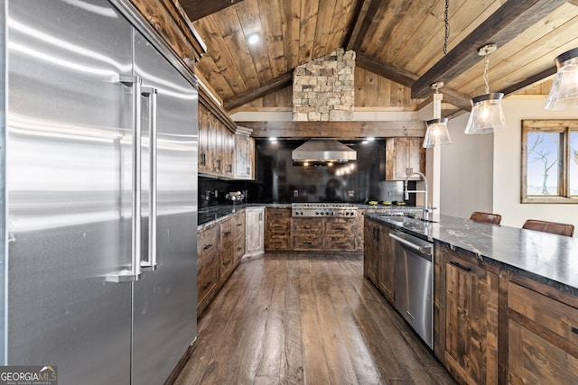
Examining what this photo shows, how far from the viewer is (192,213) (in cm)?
180

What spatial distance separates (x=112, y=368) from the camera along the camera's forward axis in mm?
1019

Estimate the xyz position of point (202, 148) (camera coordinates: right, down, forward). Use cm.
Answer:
(-97, -50, 301)

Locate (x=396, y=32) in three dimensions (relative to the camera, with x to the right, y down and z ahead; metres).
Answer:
(1.74, -2.58, 4.32)

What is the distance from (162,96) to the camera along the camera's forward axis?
1381 millimetres

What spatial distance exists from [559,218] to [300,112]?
4.93 m

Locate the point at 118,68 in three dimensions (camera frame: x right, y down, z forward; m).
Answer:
(-0.65, -0.48, 1.03)

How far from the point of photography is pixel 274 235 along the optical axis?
16.8 ft

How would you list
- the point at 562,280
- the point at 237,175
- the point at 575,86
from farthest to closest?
the point at 237,175 → the point at 575,86 → the point at 562,280

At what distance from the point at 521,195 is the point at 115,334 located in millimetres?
5948

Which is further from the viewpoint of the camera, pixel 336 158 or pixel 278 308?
pixel 336 158

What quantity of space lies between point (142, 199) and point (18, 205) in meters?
0.50

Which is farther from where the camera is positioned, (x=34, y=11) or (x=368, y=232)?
(x=368, y=232)

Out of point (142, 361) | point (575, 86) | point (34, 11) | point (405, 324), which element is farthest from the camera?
point (405, 324)

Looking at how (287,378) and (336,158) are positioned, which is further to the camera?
(336,158)

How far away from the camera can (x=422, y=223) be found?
8.76 ft

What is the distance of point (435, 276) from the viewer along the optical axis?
6.23 feet

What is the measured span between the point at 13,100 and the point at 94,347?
81 cm

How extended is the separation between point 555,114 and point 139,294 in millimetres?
6468

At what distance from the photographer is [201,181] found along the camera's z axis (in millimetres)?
4145

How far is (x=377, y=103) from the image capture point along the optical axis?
18.7ft

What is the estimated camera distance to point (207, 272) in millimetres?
2631

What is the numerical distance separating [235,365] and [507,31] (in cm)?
293
